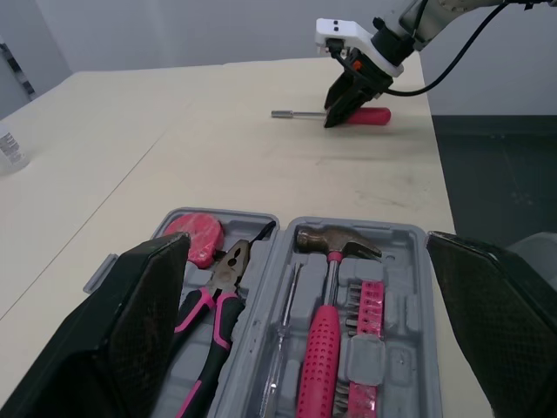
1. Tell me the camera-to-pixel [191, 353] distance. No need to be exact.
10in.
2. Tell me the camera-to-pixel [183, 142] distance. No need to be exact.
19in.
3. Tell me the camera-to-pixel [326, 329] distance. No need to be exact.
9in.
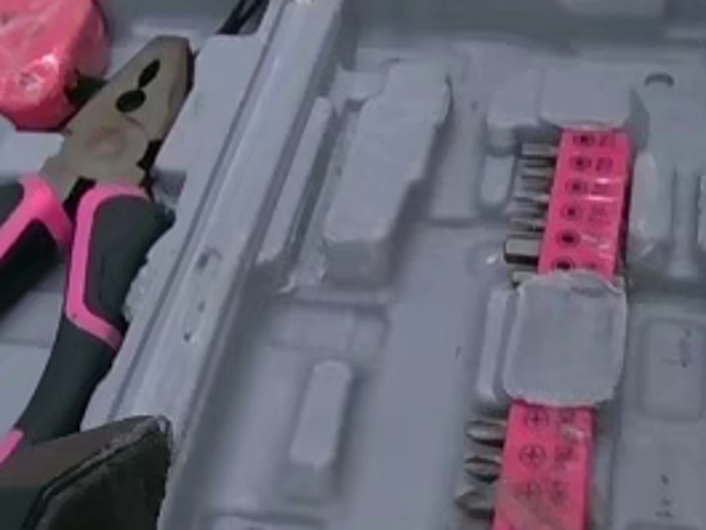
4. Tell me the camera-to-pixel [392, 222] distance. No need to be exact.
9in.
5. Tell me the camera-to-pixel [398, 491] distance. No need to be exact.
8in.
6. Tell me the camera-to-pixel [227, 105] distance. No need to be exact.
10in.
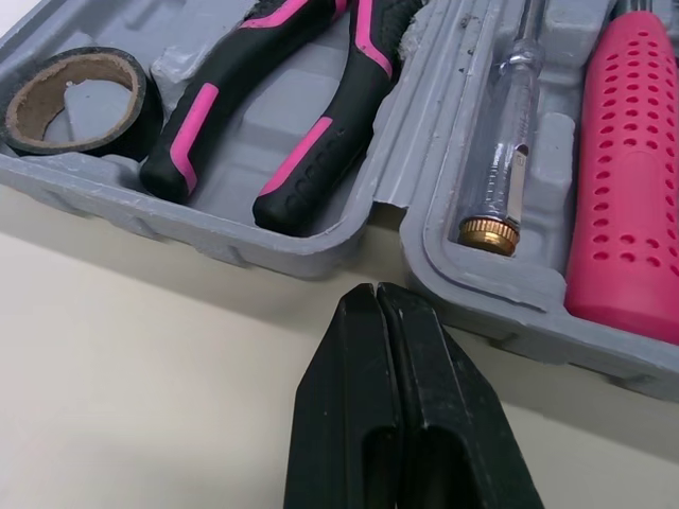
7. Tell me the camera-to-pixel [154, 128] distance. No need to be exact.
5in.
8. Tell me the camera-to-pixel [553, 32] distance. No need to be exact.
5in.
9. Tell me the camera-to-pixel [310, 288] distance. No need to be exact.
4in.
